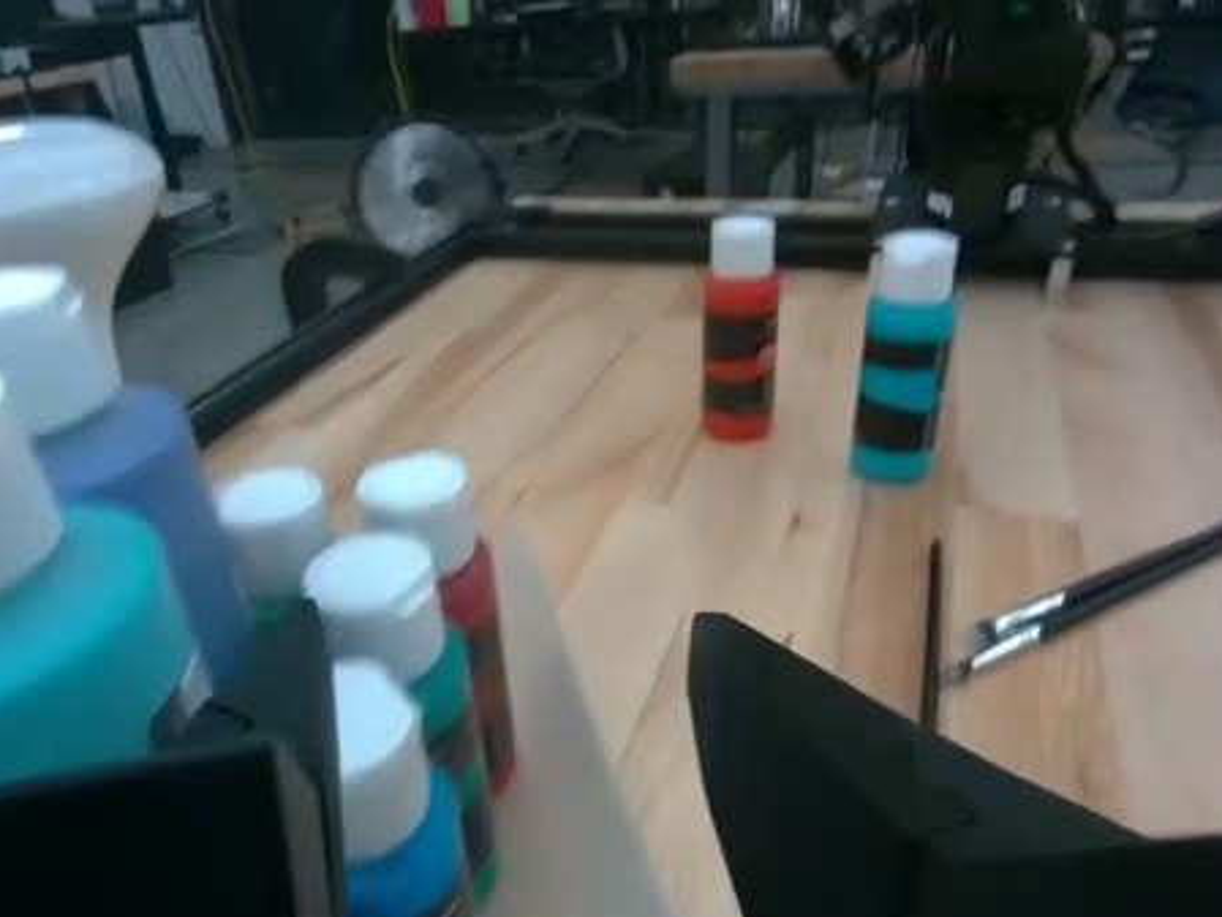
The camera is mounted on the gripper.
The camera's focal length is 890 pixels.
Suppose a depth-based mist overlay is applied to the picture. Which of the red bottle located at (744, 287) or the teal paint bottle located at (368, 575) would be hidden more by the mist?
the red bottle

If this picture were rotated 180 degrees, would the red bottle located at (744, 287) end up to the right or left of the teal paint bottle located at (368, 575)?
left

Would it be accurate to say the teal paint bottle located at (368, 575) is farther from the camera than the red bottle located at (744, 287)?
no

